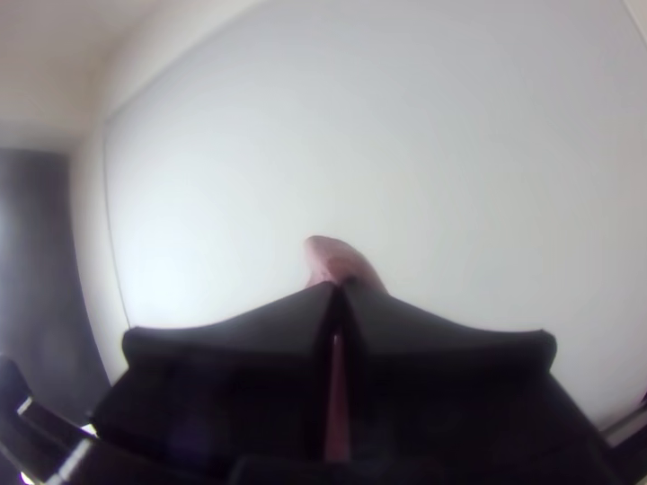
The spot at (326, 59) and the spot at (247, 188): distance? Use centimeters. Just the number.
35.7
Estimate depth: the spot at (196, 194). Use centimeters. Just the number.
80.9
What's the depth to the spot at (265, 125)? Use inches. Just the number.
27.1
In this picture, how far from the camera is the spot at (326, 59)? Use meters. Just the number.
0.604
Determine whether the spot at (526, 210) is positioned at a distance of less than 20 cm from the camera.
no
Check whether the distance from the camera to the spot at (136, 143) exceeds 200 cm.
no
